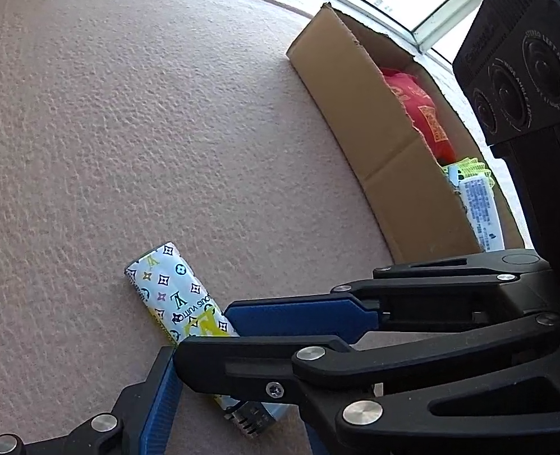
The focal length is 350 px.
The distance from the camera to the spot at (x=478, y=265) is one hundred nineteen millimetres.
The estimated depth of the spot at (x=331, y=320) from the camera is one hundred nineteen millimetres.
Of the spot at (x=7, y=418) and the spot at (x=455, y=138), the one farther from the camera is the spot at (x=455, y=138).
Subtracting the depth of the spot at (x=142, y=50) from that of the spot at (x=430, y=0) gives five hundred seventy-three millimetres.
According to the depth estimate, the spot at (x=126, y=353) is one hundred ten millimetres from the camera.
